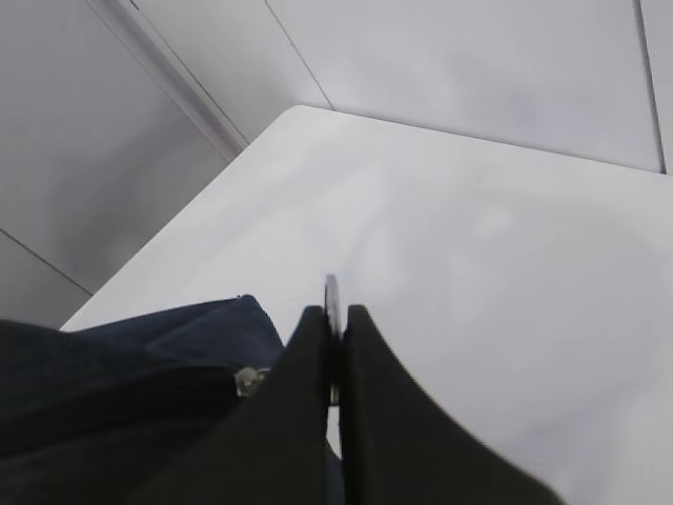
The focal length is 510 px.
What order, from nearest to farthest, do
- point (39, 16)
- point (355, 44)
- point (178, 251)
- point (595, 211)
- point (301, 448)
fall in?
1. point (301, 448)
2. point (595, 211)
3. point (355, 44)
4. point (178, 251)
5. point (39, 16)

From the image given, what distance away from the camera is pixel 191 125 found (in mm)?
1129

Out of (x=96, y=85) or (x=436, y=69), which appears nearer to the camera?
(x=436, y=69)

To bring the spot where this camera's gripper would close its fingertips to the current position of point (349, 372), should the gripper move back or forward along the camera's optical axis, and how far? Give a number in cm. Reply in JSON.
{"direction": "back", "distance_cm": 2.8}

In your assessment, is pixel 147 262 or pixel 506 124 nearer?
pixel 506 124

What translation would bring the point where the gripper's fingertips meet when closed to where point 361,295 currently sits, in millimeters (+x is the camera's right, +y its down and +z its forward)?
(20, 25, 305)

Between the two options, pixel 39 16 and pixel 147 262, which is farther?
pixel 39 16

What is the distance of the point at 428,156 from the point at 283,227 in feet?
0.553

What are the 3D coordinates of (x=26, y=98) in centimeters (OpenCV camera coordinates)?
(-57.1, -24.8, 95.2)

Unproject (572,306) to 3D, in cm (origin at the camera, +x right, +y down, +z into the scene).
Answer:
(14.7, 4.6, 32.6)

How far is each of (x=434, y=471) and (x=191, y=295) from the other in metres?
0.521

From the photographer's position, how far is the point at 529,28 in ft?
1.128

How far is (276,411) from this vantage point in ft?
0.253

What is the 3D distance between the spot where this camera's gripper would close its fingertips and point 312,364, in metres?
0.030

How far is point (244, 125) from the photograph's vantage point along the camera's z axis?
981 millimetres

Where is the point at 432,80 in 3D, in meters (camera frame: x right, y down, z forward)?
(0.084, -0.137, 0.461)

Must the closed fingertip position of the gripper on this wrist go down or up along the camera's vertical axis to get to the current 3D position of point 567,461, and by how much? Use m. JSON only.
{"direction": "down", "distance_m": 0.093}

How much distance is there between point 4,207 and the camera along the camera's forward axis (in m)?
1.013

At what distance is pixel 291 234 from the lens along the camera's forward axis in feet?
1.752

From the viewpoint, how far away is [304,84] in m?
0.660

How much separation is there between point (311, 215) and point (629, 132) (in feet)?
0.972

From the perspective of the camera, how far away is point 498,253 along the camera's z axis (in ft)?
1.253

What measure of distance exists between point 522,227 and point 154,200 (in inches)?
37.25

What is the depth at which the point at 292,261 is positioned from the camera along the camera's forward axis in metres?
0.503

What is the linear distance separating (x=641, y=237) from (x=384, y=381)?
1.016ft

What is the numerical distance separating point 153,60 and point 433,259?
0.827m

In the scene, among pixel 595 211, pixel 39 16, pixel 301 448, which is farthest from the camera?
pixel 39 16
